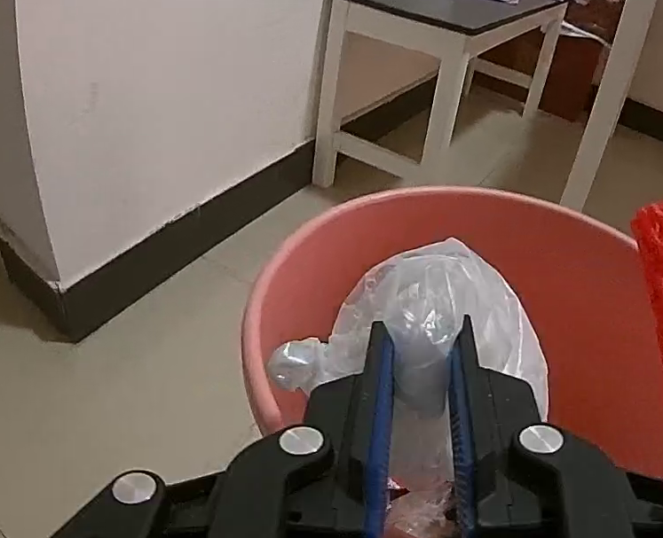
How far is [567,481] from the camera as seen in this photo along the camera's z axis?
68 mm

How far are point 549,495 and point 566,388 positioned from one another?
11.40 inches

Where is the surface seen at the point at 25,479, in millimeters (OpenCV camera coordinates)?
(-439, 307, 644)

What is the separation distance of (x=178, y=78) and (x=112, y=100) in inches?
5.04

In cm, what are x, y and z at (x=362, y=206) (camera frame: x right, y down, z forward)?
(1.6, -3.3, 28.7)

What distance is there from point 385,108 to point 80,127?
95.2 cm

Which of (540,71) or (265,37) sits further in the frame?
(540,71)

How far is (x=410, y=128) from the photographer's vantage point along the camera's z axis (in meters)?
1.57

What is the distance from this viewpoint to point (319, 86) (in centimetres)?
112.7

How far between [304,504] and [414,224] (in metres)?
0.25

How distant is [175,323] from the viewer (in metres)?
0.90

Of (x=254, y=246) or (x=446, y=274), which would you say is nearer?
(x=446, y=274)

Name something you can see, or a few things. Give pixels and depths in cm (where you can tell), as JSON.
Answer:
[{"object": "crumpled clear plastic bag", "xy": [445, 294]}, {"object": "low dark-topped side table", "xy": [445, 11], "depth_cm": 96.1}, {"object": "pink bucket", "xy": [329, 259], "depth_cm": 28.3}]

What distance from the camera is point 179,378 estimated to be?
2.691 feet

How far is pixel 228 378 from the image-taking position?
0.83 meters

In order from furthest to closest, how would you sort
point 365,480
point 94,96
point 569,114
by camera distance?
1. point 569,114
2. point 94,96
3. point 365,480

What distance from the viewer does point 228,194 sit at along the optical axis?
3.366ft

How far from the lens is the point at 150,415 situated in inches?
30.07
